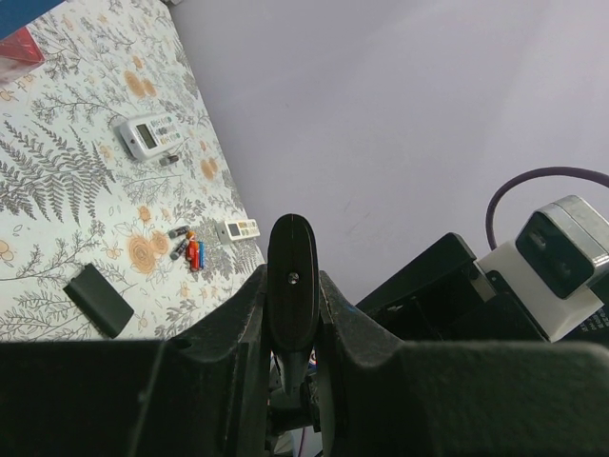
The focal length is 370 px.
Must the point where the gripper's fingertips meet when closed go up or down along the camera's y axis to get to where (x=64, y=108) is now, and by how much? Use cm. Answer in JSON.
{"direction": "up", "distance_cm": 14.3}

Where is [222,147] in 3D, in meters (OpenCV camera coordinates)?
(-0.163, -0.184, 0.810)

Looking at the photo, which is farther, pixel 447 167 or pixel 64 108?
pixel 447 167

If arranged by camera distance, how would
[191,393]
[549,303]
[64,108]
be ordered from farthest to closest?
[64,108] → [549,303] → [191,393]

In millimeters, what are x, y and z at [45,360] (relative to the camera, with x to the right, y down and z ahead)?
(-23, 11, 33)

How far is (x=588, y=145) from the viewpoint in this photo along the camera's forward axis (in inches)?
26.36

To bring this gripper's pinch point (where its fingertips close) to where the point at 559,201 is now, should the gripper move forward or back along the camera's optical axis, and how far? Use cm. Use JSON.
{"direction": "forward", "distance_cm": 4.3}

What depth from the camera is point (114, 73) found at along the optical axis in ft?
1.58

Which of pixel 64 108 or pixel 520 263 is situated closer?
pixel 520 263

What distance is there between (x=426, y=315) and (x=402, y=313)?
0.02 meters

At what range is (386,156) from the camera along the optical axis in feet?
2.47

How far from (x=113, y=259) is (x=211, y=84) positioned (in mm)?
555

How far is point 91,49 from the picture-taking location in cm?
45.3

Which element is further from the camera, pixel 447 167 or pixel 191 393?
pixel 447 167

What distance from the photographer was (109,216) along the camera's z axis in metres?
0.38

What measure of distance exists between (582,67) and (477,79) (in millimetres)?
173

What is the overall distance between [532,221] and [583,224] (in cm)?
2.4

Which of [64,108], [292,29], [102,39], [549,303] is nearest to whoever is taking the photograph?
[549,303]

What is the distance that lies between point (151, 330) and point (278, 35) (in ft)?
2.11

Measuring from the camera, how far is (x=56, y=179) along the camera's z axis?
33.4 centimetres

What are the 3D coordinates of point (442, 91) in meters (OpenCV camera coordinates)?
(0.279, -0.269, 0.713)

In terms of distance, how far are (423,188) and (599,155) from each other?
310mm

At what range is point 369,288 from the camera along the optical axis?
793mm

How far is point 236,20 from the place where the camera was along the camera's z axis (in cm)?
77.8

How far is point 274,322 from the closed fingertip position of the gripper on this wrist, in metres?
0.05

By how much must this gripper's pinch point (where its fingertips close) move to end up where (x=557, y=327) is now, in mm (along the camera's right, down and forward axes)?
(143, 34, 52)

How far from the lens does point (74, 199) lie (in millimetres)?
345
